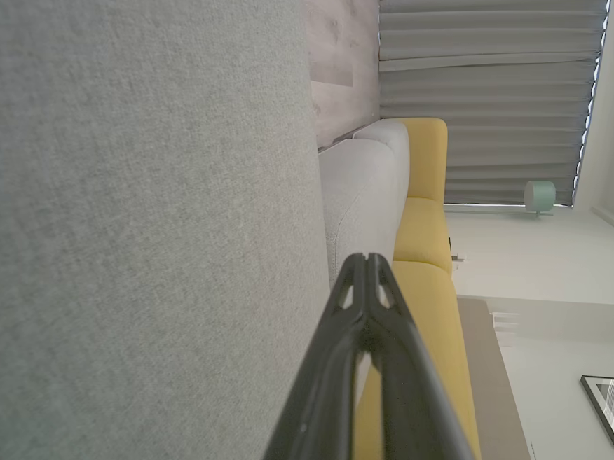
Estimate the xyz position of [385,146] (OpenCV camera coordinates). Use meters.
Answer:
(0.345, -0.367, 1.471)

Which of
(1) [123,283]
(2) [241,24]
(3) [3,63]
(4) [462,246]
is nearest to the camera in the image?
(3) [3,63]

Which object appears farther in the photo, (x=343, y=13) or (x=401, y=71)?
(x=401, y=71)

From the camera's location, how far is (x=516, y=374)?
163.7cm

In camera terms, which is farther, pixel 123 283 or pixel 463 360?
pixel 463 360

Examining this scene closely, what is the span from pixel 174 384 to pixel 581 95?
4.043 metres

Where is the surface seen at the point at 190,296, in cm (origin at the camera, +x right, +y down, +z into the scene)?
(-5.7, 3.3, 18.0)

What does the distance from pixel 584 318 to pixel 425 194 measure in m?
1.454

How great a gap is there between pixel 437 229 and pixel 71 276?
2.186 meters

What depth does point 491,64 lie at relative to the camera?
3030 millimetres

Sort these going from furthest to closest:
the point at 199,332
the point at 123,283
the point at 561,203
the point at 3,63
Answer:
1. the point at 561,203
2. the point at 199,332
3. the point at 123,283
4. the point at 3,63

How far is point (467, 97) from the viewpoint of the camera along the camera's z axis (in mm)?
3191

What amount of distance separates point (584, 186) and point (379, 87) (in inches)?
92.32

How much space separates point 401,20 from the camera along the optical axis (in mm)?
3131

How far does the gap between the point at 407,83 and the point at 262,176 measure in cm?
354.0

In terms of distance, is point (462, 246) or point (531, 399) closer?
point (531, 399)

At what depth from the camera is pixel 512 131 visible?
10.376 ft

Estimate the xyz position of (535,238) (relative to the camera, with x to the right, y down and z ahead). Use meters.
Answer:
(1.889, 0.067, 2.575)

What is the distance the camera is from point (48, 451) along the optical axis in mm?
120

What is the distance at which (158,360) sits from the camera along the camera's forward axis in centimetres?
16.3

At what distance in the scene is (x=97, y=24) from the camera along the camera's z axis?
133 millimetres

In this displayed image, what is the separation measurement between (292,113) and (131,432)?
255mm

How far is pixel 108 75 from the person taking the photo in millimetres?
137
